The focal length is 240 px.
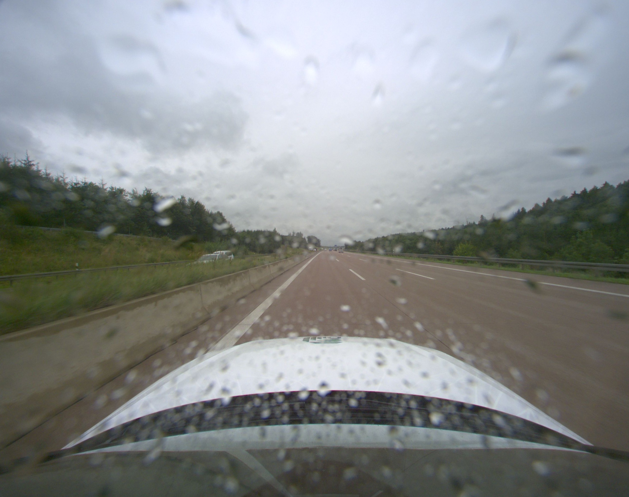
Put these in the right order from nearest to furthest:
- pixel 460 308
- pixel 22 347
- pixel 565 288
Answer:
pixel 22 347 < pixel 460 308 < pixel 565 288

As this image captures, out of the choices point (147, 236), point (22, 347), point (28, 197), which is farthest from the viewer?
point (147, 236)

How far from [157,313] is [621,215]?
129391 mm

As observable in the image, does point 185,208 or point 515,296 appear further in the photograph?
point 185,208

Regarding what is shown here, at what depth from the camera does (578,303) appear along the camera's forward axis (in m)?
6.28

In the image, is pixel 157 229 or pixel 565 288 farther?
pixel 157 229

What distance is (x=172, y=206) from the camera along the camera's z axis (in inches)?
2368

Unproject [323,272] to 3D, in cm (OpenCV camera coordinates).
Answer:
(29, 162, 1547)

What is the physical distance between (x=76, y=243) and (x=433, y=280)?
40336 mm

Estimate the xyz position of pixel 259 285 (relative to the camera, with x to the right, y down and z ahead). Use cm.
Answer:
(-240, 154, 950)

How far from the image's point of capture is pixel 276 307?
6191 mm

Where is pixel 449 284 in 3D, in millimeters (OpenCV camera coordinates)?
(5436, 1548, 9815)

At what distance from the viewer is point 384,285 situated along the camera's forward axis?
9.54m

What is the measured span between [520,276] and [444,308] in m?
9.52

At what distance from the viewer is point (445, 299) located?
6949 mm

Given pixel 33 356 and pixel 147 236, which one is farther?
pixel 147 236

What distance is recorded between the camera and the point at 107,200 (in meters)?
44.7

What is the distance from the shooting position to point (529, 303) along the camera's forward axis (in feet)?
20.7

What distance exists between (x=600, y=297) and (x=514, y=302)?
3004 mm

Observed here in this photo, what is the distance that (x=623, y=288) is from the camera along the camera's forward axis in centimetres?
840

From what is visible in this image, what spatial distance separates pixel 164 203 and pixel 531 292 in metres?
67.8

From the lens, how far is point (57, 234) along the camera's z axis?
28827 millimetres

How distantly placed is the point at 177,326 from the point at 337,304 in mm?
3809
